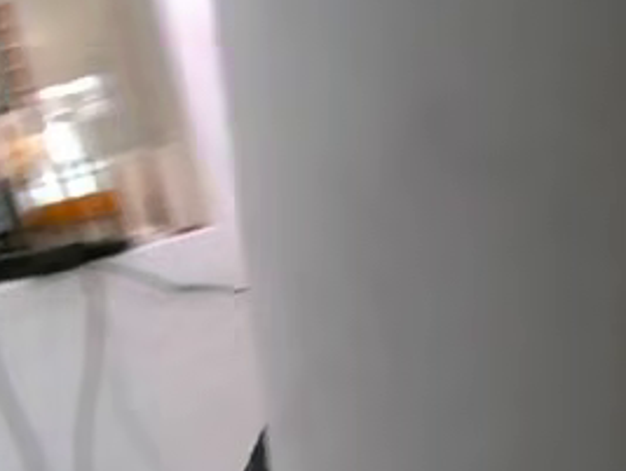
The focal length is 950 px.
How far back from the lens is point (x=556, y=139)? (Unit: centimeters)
Around 4.7 centimeters.
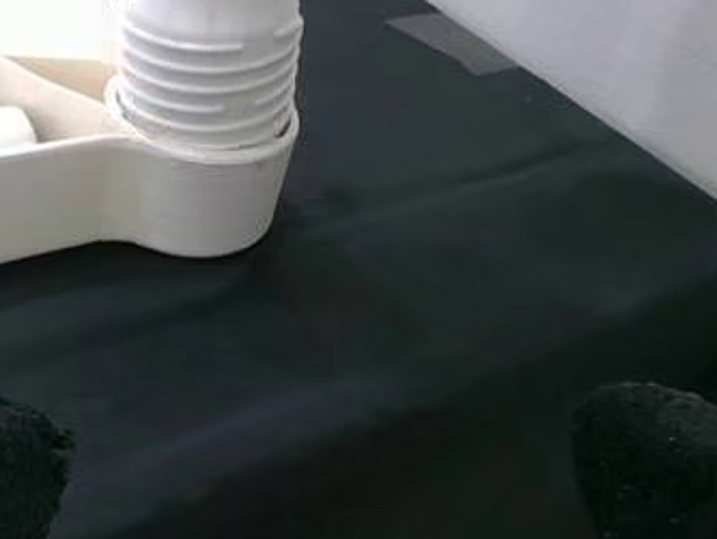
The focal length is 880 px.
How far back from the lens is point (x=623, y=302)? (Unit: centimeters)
Around 32.4 centimeters.
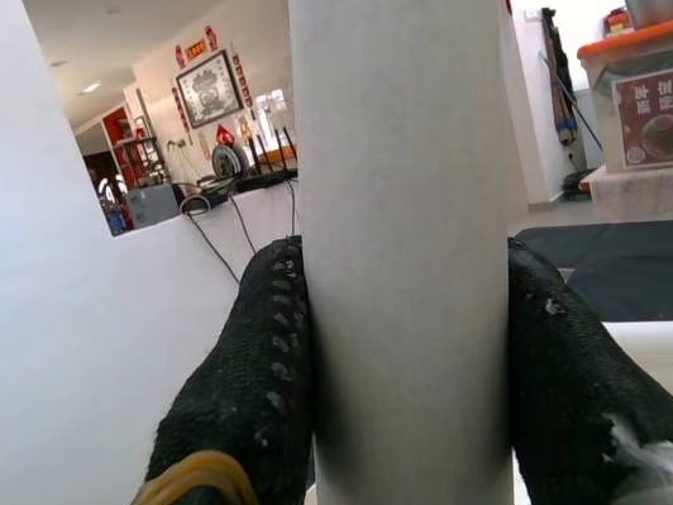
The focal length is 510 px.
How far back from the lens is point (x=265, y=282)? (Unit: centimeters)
Around 7.5 centimeters.
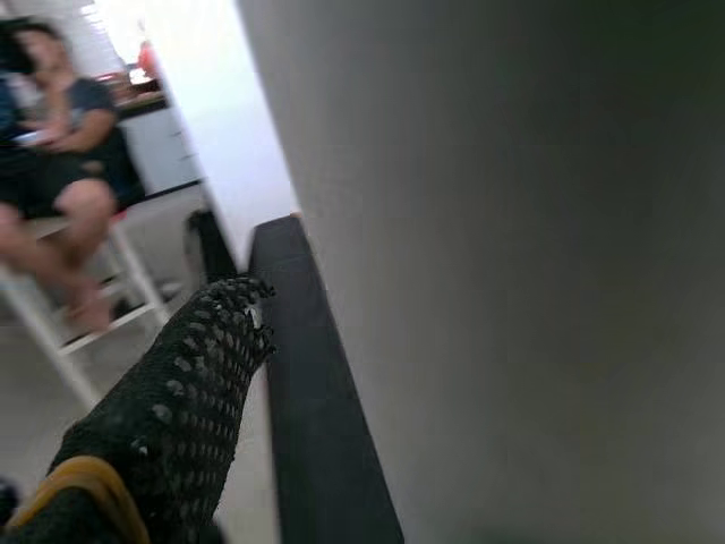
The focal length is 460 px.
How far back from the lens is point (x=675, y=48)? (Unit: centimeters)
Around 8.5 centimeters.
